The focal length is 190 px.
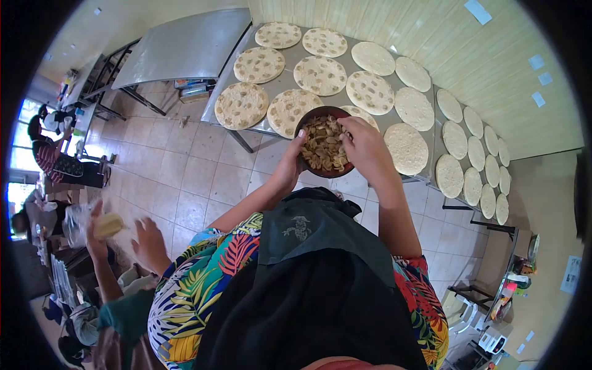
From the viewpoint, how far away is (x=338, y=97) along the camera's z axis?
64.1cm

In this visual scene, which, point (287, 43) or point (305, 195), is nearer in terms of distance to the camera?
point (305, 195)

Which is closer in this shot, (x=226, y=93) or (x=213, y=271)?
(x=213, y=271)

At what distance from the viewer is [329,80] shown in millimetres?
613

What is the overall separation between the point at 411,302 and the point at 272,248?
187mm

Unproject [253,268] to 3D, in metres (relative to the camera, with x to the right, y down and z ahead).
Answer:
(-0.051, 0.081, 0.194)

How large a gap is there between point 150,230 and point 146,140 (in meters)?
1.583

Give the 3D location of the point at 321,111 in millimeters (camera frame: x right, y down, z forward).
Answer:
(45, -174, 371)

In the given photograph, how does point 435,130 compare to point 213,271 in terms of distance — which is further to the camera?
point 435,130

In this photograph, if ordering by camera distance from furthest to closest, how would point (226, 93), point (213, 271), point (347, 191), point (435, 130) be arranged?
1. point (347, 191)
2. point (435, 130)
3. point (226, 93)
4. point (213, 271)

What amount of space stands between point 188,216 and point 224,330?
148.9 cm

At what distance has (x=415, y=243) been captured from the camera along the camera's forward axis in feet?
1.029

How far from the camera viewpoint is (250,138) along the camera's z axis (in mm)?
1328

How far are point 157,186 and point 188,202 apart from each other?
378mm

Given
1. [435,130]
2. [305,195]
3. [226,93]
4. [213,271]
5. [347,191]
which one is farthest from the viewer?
[347,191]

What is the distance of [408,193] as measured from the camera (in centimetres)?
133.2

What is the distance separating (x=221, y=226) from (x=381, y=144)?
1.070 ft

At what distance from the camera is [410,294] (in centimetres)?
18.9

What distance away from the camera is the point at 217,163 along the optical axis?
136.2cm

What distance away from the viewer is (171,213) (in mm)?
1335

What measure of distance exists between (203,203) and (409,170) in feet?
4.556

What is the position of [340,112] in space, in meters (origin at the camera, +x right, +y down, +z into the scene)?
(0.084, -0.170, 0.363)

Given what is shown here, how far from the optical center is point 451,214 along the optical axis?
4.435 feet
